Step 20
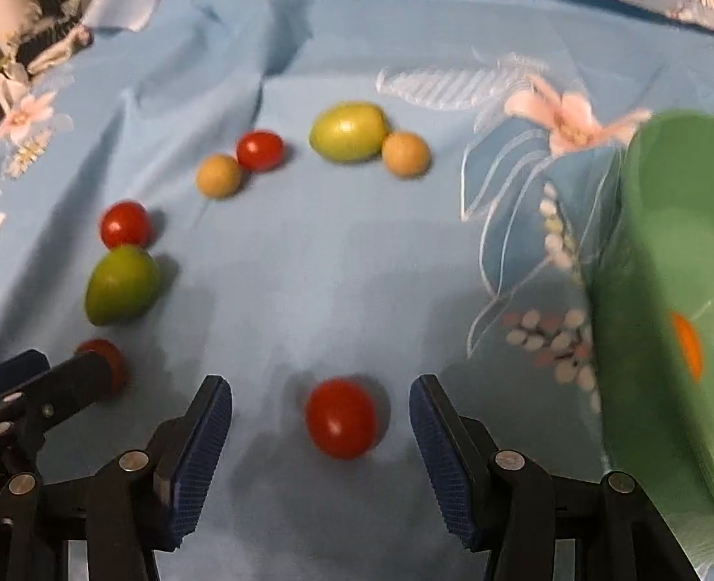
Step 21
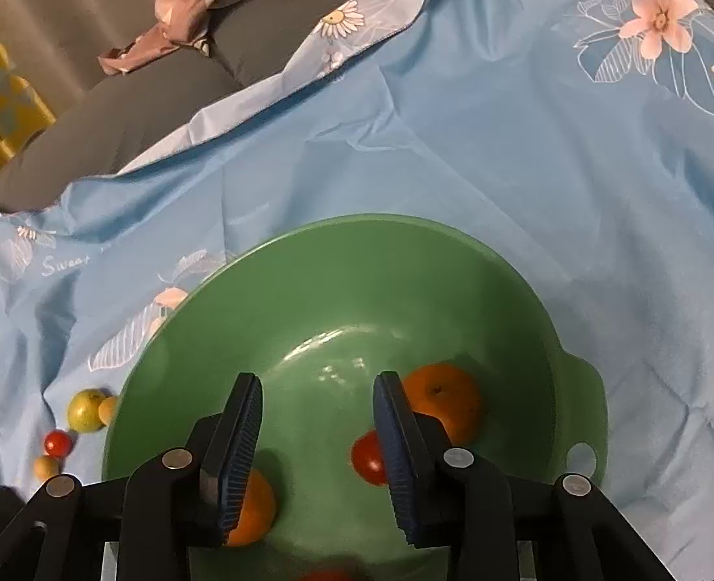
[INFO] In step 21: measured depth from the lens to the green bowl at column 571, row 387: 4.3 in
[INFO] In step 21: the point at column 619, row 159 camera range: 10.3 in
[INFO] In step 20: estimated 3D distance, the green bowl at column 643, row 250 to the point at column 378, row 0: 17.2 in
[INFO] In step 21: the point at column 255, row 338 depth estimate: 9.3 in
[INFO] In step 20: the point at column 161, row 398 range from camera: 6.3 in
